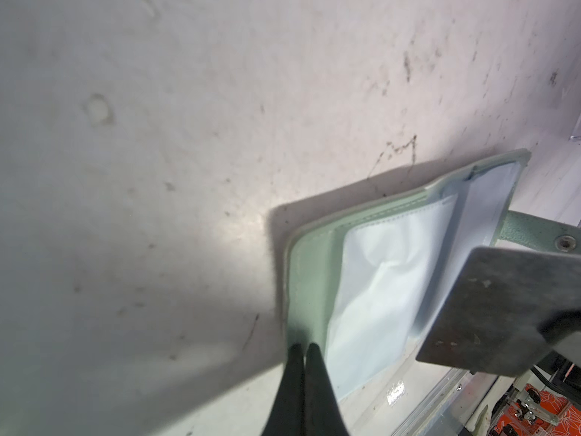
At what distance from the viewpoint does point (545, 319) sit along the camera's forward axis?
3.98 inches

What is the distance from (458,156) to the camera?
100 millimetres

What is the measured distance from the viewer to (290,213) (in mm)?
69

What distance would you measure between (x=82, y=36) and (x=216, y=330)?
0.065m

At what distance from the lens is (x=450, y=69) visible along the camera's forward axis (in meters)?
0.078

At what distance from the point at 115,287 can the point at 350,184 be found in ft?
0.205

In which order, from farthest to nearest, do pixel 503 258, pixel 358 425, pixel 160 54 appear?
pixel 358 425, pixel 503 258, pixel 160 54

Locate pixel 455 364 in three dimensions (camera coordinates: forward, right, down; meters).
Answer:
(0.134, 0.092, 0.077)

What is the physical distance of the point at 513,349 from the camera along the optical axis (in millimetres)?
117

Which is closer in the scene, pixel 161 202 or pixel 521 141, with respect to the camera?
pixel 161 202

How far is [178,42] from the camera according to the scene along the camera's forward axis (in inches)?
1.72

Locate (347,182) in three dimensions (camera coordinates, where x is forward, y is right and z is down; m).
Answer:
(0.074, 0.017, -0.010)

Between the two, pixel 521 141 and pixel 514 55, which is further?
pixel 521 141

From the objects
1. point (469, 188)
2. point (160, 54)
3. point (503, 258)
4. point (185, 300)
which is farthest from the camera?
point (469, 188)

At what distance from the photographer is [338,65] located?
59 mm

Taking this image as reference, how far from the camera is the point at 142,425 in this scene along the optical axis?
7.3cm

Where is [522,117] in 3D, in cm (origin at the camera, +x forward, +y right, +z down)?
(11.5, 11.4, -4.6)

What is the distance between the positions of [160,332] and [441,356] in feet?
0.460

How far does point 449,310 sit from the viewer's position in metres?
0.110

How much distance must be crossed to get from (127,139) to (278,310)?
61 millimetres

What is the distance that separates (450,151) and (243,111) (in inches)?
3.29

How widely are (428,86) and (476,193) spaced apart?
63 mm

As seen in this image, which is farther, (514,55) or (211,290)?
(514,55)
